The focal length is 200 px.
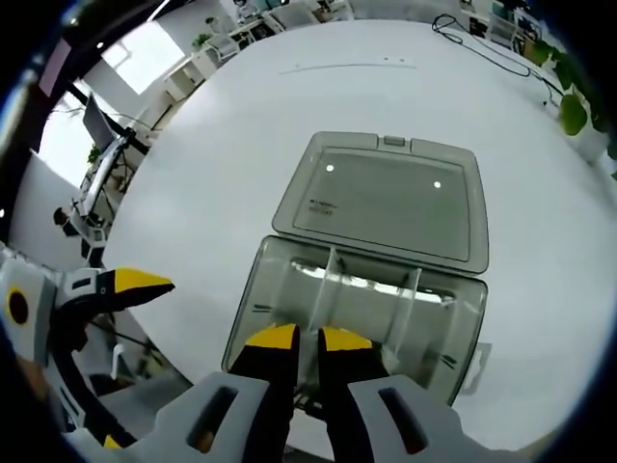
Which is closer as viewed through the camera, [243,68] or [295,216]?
[295,216]

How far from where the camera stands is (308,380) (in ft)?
0.451

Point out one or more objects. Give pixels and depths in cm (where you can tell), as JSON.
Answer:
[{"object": "thin clear divider", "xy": [325, 278]}, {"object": "box", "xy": [258, 302], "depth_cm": 14.7}]

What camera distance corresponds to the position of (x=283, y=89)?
30.7cm

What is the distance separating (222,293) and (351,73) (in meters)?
0.390

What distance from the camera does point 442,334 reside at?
0.119 meters

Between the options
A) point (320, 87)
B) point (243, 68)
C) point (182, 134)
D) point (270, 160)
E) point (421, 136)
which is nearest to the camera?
point (421, 136)

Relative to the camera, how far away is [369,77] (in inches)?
9.91

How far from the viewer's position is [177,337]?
195 mm

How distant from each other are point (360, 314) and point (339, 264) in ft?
0.141

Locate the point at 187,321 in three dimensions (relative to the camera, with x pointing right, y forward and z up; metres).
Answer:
(-0.146, 0.198, -0.102)

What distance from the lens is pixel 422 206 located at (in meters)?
0.138

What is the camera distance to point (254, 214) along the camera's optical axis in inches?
8.50

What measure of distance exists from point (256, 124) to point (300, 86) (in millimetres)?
115

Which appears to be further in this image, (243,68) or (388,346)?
(243,68)

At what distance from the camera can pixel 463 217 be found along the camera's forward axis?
122 mm

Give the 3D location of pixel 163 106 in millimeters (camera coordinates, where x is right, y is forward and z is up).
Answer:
(-3247, 2976, 2886)

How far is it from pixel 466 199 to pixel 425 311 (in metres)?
0.094
